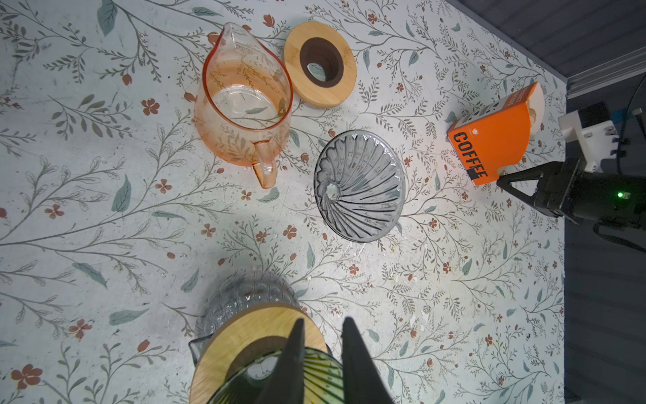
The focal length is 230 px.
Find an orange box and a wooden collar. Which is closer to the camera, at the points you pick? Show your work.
Orange box: at (496, 140), depth ≈ 35.0 cm
Wooden collar: at (224, 352), depth ≈ 15.9 cm
Compare the depths: 15.9 < 35.0
Answer: wooden collar
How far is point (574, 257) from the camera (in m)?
0.55
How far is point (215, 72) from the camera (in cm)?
25.8
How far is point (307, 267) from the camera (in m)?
0.30
